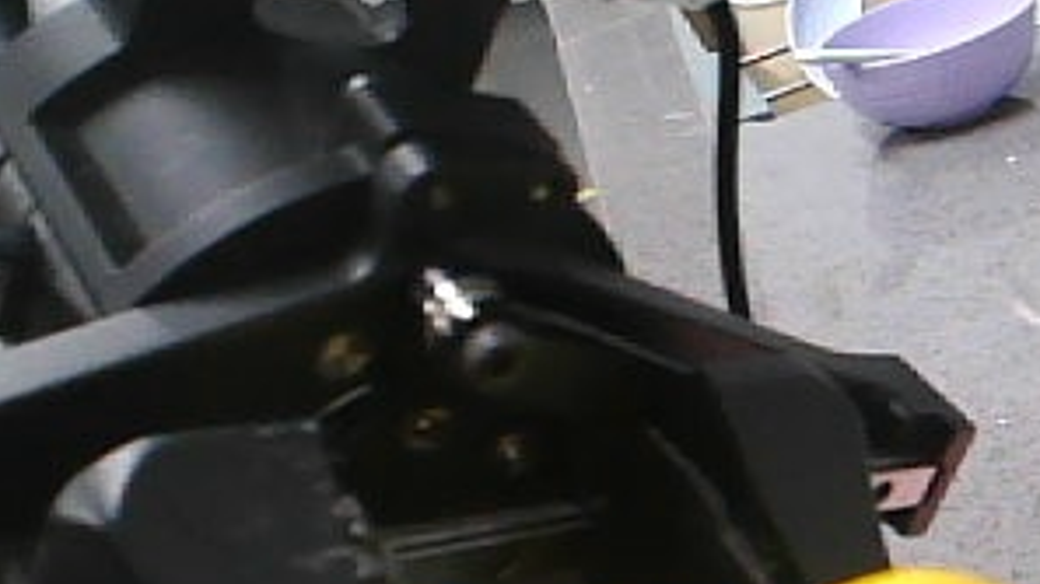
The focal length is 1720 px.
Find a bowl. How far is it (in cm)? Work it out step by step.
Pixel: (968, 33)
Edge pixels: (828, 75), (1035, 41)
Span in pixels = sqrt((1035 - 828)**2 + (75 - 41)**2) = 210 px
Actual span ~ 11.8 cm
Distance from the camera = focal length * actual span / span in pixels = 1720 * 11.8 / 210 = 96.6 cm
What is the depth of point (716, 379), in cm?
19.0
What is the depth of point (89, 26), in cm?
19.9
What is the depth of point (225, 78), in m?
0.196
